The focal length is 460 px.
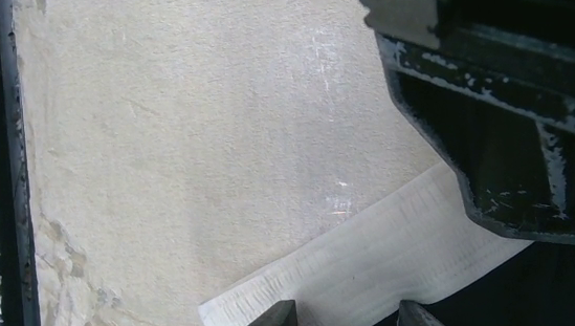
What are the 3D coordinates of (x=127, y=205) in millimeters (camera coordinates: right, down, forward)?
(-67, 19, 203)

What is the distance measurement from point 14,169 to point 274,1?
5.95 inches

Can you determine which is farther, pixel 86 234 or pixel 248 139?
pixel 86 234

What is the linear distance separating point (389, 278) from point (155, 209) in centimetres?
10.2

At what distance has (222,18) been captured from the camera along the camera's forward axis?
18.2 cm

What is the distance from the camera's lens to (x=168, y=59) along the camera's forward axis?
7.60 inches

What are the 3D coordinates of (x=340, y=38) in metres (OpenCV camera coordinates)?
(0.019, -0.043, 0.160)

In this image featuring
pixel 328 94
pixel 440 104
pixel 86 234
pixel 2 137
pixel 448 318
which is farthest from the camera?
pixel 2 137

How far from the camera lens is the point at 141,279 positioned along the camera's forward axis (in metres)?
0.20

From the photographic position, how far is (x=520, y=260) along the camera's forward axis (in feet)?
0.42

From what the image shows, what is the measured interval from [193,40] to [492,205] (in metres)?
0.13

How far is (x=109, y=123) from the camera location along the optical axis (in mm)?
207

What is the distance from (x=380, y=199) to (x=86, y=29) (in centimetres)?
14.8

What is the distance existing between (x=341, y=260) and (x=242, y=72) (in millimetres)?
79

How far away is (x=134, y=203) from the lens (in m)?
0.20

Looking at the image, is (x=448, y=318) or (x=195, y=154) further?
(x=195, y=154)

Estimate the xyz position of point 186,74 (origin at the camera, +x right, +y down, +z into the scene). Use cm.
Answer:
(-3.9, -3.4, 18.9)

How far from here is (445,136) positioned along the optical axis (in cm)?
8.1

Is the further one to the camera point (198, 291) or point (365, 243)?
point (198, 291)

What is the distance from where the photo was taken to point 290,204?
169 millimetres

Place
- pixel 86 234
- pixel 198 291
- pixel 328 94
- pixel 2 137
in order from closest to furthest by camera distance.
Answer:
pixel 328 94
pixel 198 291
pixel 86 234
pixel 2 137

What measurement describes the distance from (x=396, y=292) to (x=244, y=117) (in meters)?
0.09

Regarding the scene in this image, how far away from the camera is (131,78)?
0.20 meters
